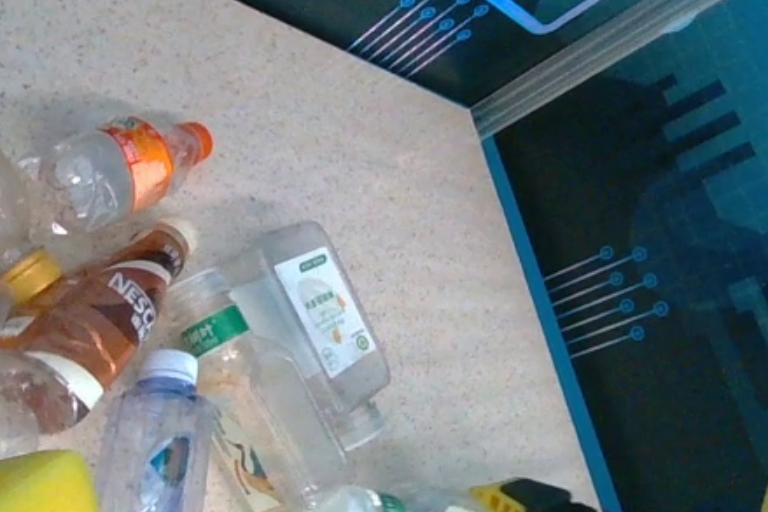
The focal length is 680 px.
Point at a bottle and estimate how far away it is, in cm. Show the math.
Pixel: (280, 455)
Edge pixels: (185, 282), (306, 507)
Size in the image = sqrt((306 - 185)^2 + (507 - 282)^2) = 255 px
Actual size ≈ 15.8 cm
Distance = focal length * actual size / size in the image = 680 * 15.8 / 255 = 42.1 cm
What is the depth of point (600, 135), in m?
0.90
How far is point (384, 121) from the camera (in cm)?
76.3
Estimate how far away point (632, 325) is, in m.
0.85
